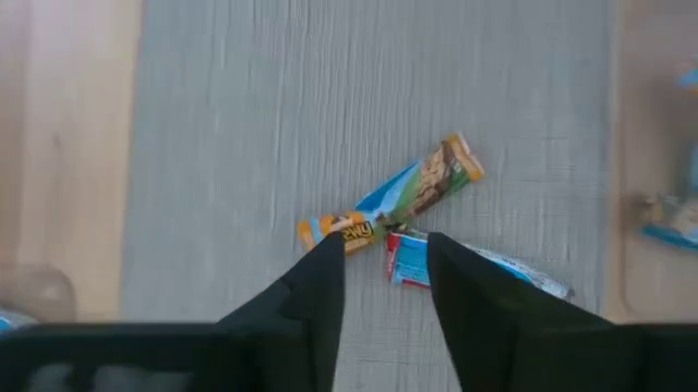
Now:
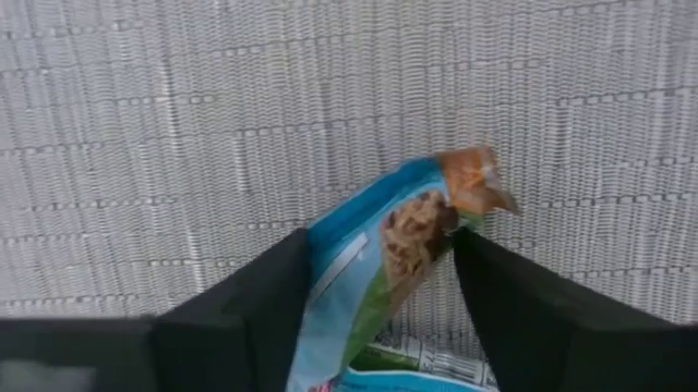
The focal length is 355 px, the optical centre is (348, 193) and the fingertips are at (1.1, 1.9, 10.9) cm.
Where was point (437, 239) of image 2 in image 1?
[442, 183]
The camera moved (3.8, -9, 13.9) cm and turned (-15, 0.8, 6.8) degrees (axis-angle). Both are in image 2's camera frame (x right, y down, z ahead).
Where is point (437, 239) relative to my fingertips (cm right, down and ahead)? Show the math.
Same point in image 1: (442, 183)
Lens distortion: small
Without the rotation = (442, 183) rotated by (15, -0.8, -6.8) degrees = (433, 76)
Parallax in y = 76 - 239 = -163 px
Pixels from centre = 76 - 193 = -117 px
Depth = (focal length * move down - pixels from centre * move ahead) / parallax = (355 * (-9) - (-117) * 13.9) / (-163) = (-3195 - (-1626.3)) / (-163) = -1568.7 / (-163) = 9.6 cm
Right of the camera = (x - centre x) * depth / focal length = (437 - 348) * 9.6 / 355 = 2.4 cm
Down from the camera = (y - centre y) * depth / focal length = (239 - 193) * 9.6 / 355 = 1.2 cm
From the fingertips = (right, down, depth) - fingertips = (2.4, 1.2, 9.6) - (1.1, 1.9, 10.9) = (1.3, -0.7, -1.3) cm
Would the fingertips close on that exact spot? maybe
